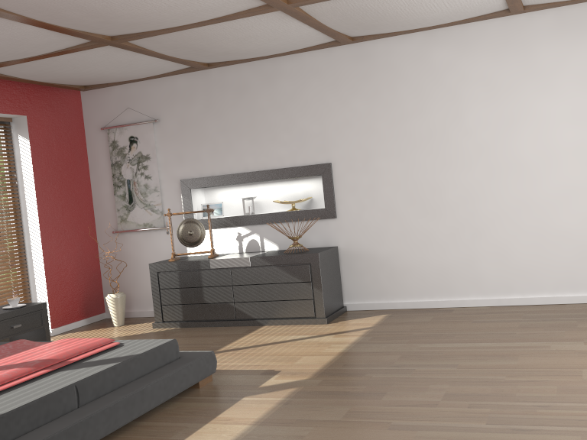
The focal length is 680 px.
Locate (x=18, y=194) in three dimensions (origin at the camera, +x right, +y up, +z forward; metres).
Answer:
(-2.62, 0.25, 6.59)

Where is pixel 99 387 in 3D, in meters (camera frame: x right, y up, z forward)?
(-0.99, -0.86, 3.53)

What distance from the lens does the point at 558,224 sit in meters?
5.48

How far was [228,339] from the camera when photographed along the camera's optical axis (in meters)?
5.52

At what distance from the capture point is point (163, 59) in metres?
5.81

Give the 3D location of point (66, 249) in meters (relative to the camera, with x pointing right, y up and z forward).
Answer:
(-2.25, -0.29, 6.84)

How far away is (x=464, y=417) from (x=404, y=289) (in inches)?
113

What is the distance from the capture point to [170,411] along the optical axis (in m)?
3.77

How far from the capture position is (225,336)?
566cm

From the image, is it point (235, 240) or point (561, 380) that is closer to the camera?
point (561, 380)

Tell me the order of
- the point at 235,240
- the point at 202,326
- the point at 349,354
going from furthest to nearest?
the point at 235,240, the point at 202,326, the point at 349,354

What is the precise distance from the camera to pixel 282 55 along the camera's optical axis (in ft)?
19.9

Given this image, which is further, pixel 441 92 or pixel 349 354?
pixel 441 92

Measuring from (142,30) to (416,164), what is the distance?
8.37ft

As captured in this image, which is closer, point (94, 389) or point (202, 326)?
point (94, 389)

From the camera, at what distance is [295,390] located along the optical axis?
390 centimetres

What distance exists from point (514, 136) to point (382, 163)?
1.15 m

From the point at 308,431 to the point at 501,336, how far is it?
1.98 metres

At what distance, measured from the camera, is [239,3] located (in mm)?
4338

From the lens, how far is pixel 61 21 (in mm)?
4345

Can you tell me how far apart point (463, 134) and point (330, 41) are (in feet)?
4.54

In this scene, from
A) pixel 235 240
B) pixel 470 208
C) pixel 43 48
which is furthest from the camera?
pixel 235 240

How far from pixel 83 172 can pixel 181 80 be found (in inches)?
57.3
